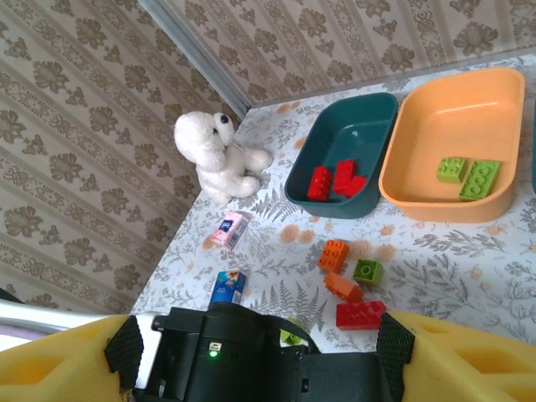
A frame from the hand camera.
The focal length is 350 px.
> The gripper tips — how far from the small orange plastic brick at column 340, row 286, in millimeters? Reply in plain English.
It's 415 millimetres.
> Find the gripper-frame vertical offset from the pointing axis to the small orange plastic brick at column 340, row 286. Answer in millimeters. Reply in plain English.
Go 244 millimetres down.
